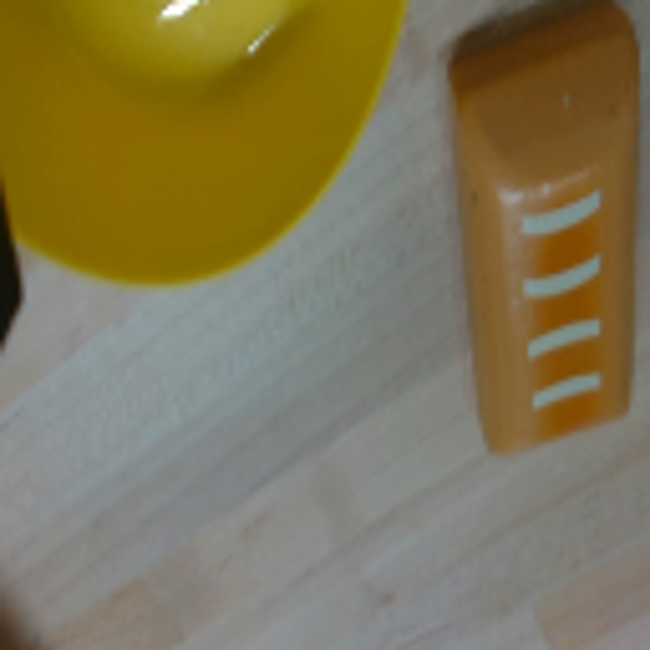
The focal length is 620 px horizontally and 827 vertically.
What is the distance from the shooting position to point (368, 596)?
0.258 meters

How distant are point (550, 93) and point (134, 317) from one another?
0.133 m

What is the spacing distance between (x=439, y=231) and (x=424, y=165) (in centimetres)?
1.7

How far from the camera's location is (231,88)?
0.170 metres

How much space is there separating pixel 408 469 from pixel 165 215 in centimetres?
11.9

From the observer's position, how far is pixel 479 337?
0.645 ft

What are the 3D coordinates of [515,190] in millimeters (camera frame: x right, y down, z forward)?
(51, -27, 169)

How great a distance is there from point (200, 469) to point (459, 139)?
0.126 meters

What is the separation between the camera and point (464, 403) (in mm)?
221

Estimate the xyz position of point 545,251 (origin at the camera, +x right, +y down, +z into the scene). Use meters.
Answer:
(0.061, -0.015, 0.175)

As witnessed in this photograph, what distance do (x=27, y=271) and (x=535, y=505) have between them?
0.189 meters

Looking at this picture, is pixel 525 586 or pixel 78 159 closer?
pixel 78 159

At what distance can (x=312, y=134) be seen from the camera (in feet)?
0.519

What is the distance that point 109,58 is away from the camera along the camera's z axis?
0.543 feet

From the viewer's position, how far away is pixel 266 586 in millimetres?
254

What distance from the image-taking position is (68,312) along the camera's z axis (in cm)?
20.1

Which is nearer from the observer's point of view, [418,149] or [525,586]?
[418,149]

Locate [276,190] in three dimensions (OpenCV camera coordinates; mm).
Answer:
(-12, -25, 159)

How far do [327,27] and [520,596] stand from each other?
19.0cm

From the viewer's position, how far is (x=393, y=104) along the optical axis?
0.180 metres
